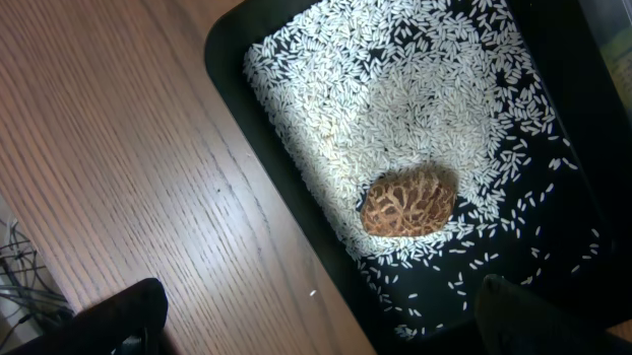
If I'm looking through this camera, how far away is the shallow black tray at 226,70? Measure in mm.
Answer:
219
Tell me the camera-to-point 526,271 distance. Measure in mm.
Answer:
232
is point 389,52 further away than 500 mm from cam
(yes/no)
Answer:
No
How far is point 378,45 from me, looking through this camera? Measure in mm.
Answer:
211
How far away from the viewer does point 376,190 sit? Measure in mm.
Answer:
216
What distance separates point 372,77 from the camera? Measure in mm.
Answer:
215
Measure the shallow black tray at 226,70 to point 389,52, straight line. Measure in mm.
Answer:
108
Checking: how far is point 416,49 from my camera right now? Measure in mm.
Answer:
210
